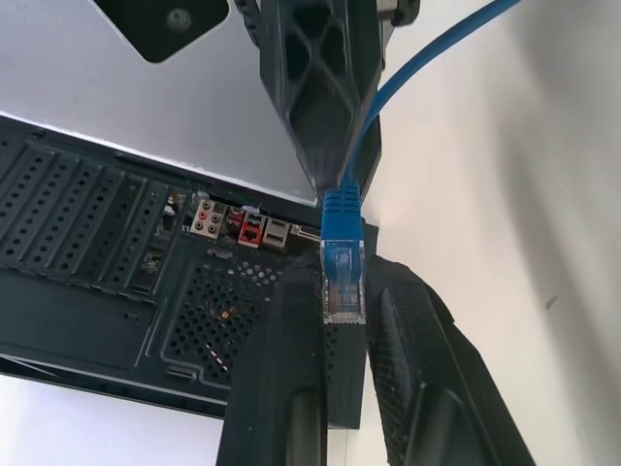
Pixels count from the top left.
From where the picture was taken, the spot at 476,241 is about 21 centimetres away.
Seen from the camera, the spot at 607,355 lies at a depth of 12 centimetres.
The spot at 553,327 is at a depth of 14 centimetres.
